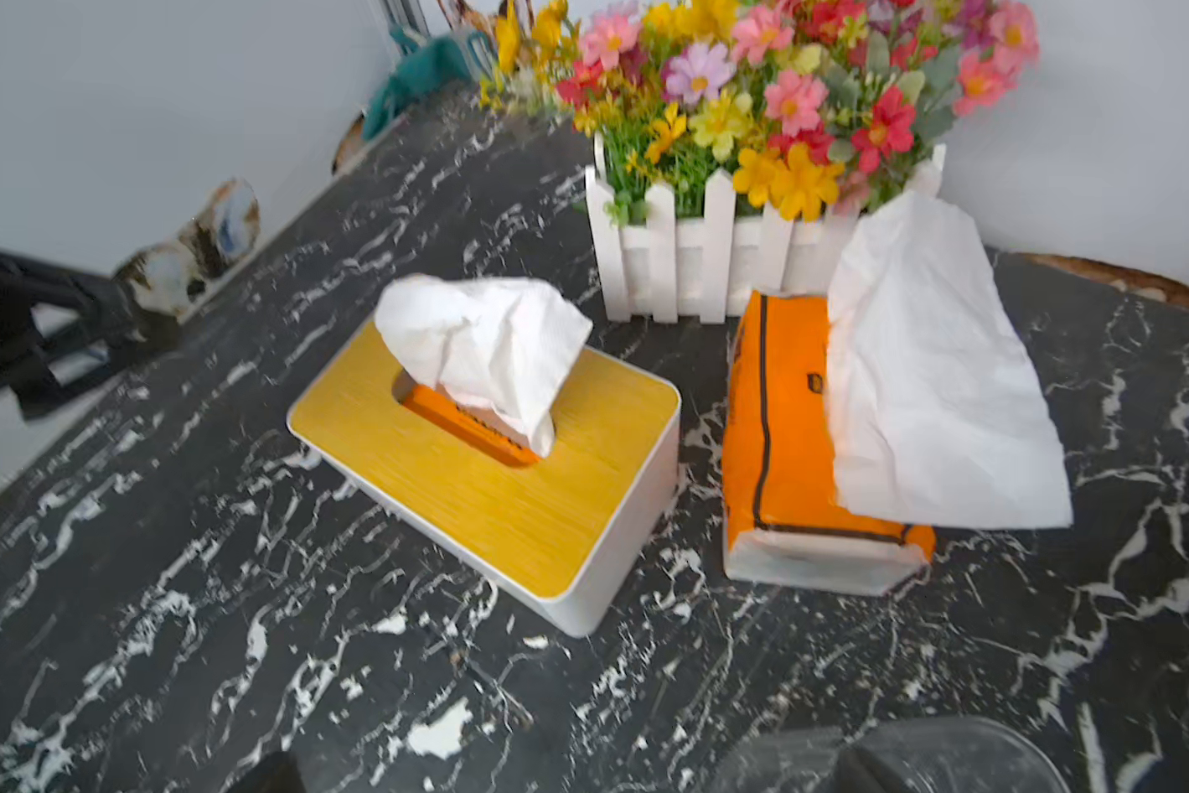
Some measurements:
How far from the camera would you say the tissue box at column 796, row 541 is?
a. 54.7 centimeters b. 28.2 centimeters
b
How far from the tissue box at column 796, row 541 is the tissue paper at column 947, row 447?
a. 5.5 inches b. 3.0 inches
b
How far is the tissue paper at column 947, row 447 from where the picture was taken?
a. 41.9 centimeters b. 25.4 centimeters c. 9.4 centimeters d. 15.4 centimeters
b
